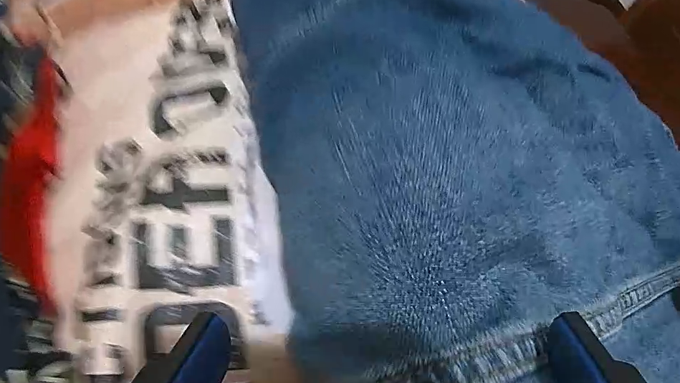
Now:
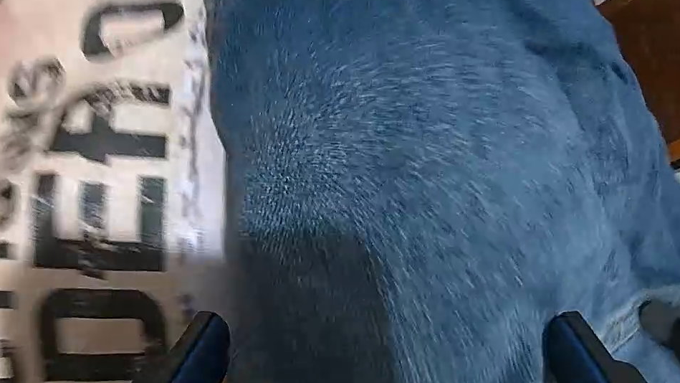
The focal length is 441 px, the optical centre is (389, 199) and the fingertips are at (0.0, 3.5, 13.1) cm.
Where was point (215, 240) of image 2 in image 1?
[274, 259]
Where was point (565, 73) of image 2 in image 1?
[534, 84]
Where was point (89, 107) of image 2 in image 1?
[168, 172]
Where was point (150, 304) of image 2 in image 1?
[229, 311]
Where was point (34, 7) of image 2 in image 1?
[104, 100]
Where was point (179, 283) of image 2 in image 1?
[250, 293]
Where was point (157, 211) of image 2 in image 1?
[227, 241]
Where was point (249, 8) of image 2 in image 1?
[273, 83]
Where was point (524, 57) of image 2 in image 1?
[482, 83]
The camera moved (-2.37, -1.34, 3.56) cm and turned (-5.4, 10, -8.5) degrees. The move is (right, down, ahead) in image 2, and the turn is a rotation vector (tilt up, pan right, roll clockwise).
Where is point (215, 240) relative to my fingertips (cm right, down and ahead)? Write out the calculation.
Same point in image 1: (274, 259)
Lens distortion: small
Without the rotation = (274, 259) rotated by (5.4, -10, 8.5) degrees = (183, 195)
Disparity in y = 195 - 240 = -45 px
Pixels from centre = 195 - 199 = -4 px
Depth = (focal length * move down - pixels from centre * move ahead) / disparity = (441 * (-1.34) - (-4) * 3.56) / (-45) = (-590.94 - (-14.24)) / (-45) = -576.7 / (-45) = 12.8 cm
Right of the camera: about -5.4 cm
Down from the camera: about 1.3 cm
Offset = (right, down, depth) - fingertips = (-5.4, 1.3, 12.8) - (0.0, 3.5, 13.1) = (-5.4, -2.2, -0.3) cm
Is that point where the fingertips would close? no
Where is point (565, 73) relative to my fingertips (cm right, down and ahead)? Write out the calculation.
Same point in image 1: (534, 84)
Lens distortion: large, but it mostly cancels out here
Without the rotation = (534, 84) rotated by (5.4, -10, 8.5) degrees = (473, 62)
Disparity in x = 473 - 565 = -92 px
Pixels from centre = 473 - 389 = 84 px
Depth = (focal length * move right - pixels from centre * move ahead) / disparity = (441 * (-2.37) - 84 * 3.56) / (-92) = (-1045.17 - 299.04) / (-92) = -1344.21 / (-92) = 14.6 cm
Right of the camera: about 6.4 cm
Down from the camera: about -4.6 cm
Offset = (right, down, depth) - fingertips = (6.4, -4.6, 14.6) - (0.0, 3.5, 13.1) = (6.4, -8.1, 1.5) cm
Is that point where the fingertips would close? no
